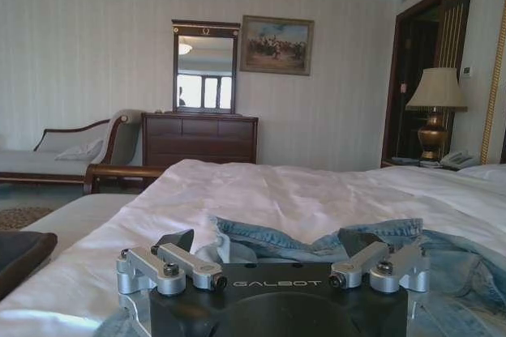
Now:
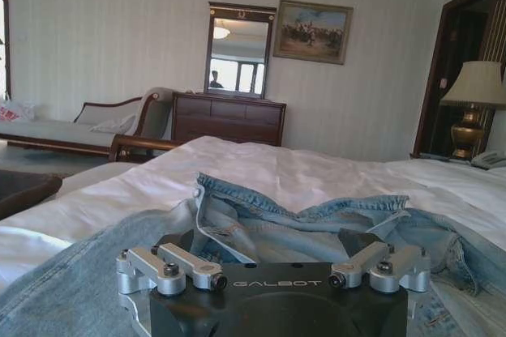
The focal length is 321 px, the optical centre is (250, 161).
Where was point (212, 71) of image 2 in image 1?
[179, 88]
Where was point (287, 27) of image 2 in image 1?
[252, 41]
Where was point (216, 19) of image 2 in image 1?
[179, 37]
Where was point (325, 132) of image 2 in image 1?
[297, 142]
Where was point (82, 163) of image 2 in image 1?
[47, 193]
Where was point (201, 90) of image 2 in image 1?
[170, 109]
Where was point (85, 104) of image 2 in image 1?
[46, 130]
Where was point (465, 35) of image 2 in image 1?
[418, 42]
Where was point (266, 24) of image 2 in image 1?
[231, 40]
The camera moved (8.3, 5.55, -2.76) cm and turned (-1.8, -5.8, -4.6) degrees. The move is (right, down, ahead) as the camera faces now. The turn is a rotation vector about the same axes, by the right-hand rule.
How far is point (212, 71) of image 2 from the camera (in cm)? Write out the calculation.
Match in image 1: (179, 88)
Lens distortion: small
With the camera's turn undone = (179, 88) rotated by (1.8, 5.8, 4.6) degrees = (218, 74)
Parallax in x = 218 - 212 = 6 px, too small to triangulate
Depth by eye ~ 368.2 cm
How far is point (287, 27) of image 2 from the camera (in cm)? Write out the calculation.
Match in image 1: (252, 41)
Lens distortion: small
With the camera's turn undone = (252, 41) rotated by (1.8, 5.8, 4.6) degrees = (295, 30)
Parallax in x = 295 - 287 = 8 px, too small to triangulate
Depth by eye ~ 358.5 cm
